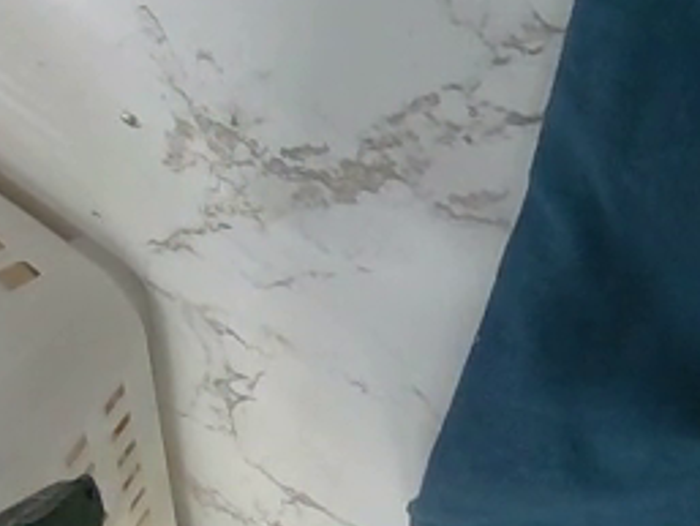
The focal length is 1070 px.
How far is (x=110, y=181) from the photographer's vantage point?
21.4 cm

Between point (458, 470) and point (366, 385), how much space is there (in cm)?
2.4

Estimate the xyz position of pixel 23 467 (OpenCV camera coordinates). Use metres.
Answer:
(-0.062, 0.039, 0.203)

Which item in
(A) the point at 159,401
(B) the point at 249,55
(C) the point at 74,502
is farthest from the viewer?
(A) the point at 159,401

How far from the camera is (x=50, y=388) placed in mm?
207

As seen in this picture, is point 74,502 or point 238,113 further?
point 238,113

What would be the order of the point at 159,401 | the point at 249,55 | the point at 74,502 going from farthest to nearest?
the point at 159,401, the point at 249,55, the point at 74,502

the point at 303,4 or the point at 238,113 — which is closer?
the point at 303,4

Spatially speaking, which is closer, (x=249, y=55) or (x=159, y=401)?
(x=249, y=55)

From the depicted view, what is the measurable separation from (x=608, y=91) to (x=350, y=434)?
10.9 centimetres

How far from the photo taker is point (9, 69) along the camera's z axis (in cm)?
21.5

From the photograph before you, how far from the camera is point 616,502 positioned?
15.8 cm

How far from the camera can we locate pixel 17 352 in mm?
202

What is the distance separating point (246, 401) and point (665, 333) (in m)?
0.12

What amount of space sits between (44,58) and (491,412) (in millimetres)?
105

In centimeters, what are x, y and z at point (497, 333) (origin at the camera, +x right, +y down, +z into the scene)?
(2.2, 1.1, 15.7)

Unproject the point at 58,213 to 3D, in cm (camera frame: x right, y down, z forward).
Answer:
(-6.3, -1.0, 23.9)

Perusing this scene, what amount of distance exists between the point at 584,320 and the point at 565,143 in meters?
0.03

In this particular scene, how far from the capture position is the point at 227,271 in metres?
0.20

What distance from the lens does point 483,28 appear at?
0.13m

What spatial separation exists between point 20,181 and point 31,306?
44mm

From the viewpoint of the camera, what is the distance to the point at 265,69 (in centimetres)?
16.1

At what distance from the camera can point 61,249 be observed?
223 mm
